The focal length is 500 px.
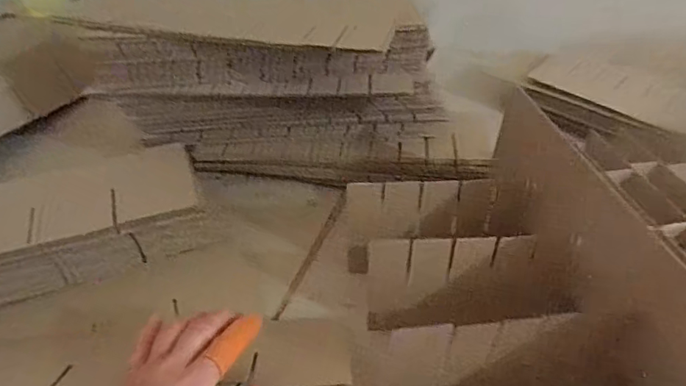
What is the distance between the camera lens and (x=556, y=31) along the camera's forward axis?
1.009 meters

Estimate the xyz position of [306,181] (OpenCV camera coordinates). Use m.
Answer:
(-0.046, -0.013, 0.632)

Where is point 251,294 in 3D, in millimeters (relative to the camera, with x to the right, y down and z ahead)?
(-94, 105, 521)

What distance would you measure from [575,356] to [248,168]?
415 mm

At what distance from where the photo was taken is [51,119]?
729mm

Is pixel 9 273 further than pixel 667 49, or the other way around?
pixel 667 49

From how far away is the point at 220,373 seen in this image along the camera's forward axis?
0.330 meters

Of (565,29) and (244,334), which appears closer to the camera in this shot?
(244,334)

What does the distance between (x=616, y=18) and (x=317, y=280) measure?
32.28 inches

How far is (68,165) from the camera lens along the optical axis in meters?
0.744

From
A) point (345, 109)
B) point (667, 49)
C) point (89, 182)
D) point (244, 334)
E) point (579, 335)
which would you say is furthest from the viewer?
point (667, 49)

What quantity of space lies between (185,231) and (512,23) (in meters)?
0.781

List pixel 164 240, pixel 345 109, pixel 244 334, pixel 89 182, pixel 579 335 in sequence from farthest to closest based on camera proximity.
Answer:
1. pixel 89 182
2. pixel 345 109
3. pixel 164 240
4. pixel 579 335
5. pixel 244 334

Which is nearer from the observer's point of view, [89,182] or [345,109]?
[345,109]

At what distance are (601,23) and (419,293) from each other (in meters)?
0.802

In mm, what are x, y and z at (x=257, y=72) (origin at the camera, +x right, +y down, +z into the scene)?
(-96, -135, 575)

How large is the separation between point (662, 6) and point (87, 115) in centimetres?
100.8

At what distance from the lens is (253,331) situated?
0.375 metres

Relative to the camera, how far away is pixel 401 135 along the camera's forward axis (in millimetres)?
632

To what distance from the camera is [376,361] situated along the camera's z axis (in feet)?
1.426

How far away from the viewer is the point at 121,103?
59.7 cm

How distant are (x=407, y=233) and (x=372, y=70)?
0.198 metres

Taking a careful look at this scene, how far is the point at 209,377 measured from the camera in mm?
326
